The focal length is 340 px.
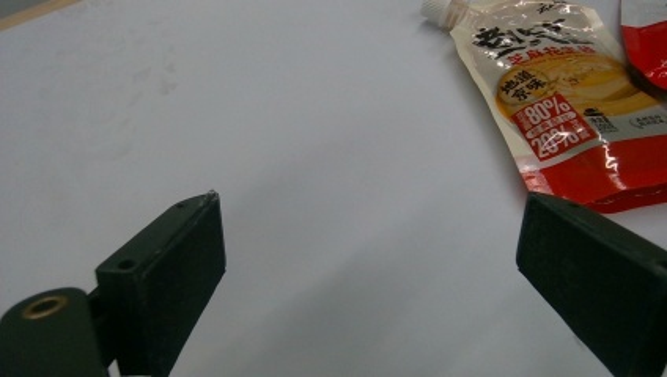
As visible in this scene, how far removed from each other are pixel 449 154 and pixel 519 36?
9.5 cm

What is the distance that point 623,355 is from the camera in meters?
0.06

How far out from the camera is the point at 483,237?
5.69 inches

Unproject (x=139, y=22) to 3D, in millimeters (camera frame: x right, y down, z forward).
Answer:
(-161, -138, 280)

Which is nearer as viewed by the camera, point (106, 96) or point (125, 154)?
point (125, 154)

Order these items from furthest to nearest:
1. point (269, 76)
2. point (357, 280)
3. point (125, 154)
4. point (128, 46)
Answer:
point (128, 46) > point (269, 76) > point (125, 154) > point (357, 280)

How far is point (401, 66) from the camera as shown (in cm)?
21.2

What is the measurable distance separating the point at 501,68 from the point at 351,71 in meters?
0.09

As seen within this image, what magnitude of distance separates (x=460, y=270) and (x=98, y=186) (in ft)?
0.63

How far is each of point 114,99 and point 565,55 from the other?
27.3 cm

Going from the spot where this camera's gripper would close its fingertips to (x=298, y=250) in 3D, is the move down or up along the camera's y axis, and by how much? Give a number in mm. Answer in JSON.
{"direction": "down", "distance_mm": 20}

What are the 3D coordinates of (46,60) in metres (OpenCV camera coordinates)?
(-0.225, -0.100, 0.265)

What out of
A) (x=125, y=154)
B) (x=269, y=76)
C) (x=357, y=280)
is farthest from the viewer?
(x=269, y=76)

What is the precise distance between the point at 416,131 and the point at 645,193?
0.323 feet

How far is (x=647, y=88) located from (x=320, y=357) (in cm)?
19.4

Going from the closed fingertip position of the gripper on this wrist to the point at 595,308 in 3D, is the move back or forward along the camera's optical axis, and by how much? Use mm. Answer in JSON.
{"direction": "back", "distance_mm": 45}

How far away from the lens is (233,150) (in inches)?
7.47

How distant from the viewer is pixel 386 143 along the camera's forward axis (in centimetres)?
17.9

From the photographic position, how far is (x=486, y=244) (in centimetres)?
14.3

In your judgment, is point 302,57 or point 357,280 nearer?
point 357,280

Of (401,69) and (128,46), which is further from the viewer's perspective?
(128,46)

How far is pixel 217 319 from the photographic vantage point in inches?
5.47

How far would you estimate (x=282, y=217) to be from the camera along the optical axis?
6.38 inches

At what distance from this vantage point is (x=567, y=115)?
152mm

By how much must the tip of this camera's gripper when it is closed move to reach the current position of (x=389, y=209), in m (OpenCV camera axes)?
(0.016, 0.002, 0.044)

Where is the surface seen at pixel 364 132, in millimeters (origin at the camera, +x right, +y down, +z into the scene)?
(16, -30, 185)

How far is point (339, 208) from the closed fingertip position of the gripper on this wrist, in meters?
0.05
